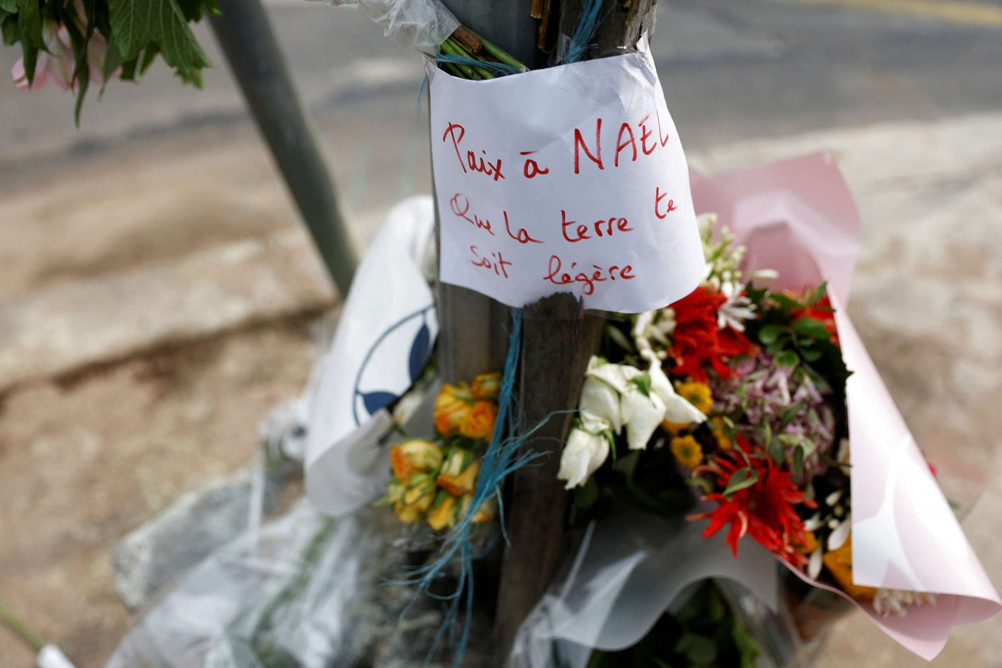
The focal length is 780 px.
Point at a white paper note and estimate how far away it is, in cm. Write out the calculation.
Position in the image: (564, 186)
Edges: (432, 114), (703, 260)
Apparent size = √((703 - 432)² + (260 - 114)²) = 308 px
Real size ≈ 22.5 cm
Depth = focal length · real size / apparent size = 780 · 22.5 / 308 = 57.0 cm
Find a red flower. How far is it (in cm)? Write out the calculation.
Position in the image: (759, 508)
Edges: (714, 463), (806, 558)
Apparent size = √((806 - 714)² + (558 - 463)²) = 132 px
Real size ≈ 12.1 cm
Depth = focal length · real size / apparent size = 780 · 12.1 / 132 = 71.5 cm
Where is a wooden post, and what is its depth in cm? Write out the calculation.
Position in the image: (539, 482)
Edges: (500, 665), (566, 292)
Apparent size = √((566 - 500)² + (665 - 292)²) = 379 px
Real size ≈ 36.1 cm
Depth = focal length · real size / apparent size = 780 · 36.1 / 379 = 74.3 cm
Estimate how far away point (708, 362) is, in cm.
76.0
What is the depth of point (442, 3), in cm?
55.8
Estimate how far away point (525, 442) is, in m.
0.747
